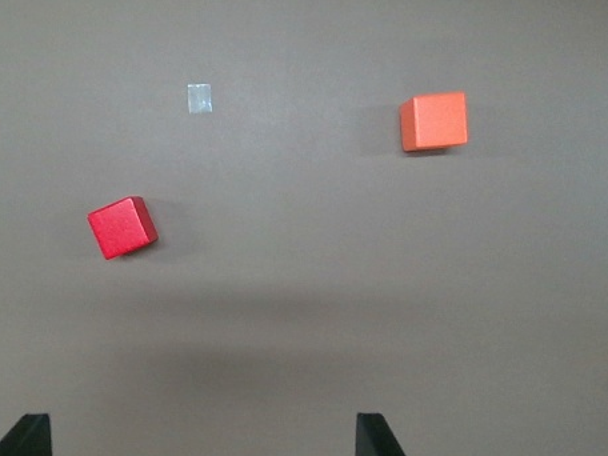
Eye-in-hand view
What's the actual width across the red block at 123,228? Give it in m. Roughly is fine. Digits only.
0.06
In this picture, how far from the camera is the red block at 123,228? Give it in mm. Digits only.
507
